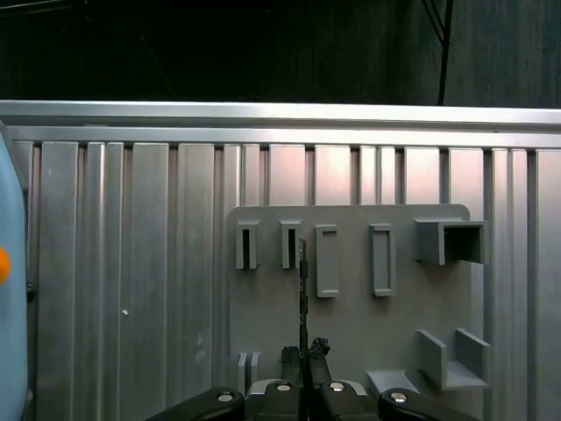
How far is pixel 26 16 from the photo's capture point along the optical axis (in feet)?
3.745

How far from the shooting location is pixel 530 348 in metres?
0.304

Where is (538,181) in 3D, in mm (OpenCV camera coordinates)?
(231, -30, 306)

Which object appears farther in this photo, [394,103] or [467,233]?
[394,103]

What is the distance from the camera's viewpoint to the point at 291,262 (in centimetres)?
28.1

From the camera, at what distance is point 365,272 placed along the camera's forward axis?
0.295m

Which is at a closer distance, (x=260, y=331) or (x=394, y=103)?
(x=260, y=331)

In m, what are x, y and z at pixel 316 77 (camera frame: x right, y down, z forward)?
(0.120, -0.450, 1.133)

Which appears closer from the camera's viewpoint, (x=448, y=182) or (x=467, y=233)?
(x=467, y=233)

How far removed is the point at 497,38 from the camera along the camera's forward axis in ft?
3.780

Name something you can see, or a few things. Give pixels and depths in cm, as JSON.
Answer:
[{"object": "grey fixture", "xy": [350, 324], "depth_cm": 29.4}]

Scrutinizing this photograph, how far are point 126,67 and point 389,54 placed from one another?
868 mm

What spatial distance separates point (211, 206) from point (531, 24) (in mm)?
1402

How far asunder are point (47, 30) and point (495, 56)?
1.495 metres

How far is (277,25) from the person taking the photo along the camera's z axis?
1142 millimetres

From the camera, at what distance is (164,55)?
1.138m

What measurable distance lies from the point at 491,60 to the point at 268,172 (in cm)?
120.6

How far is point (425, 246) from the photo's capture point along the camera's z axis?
0.922 ft
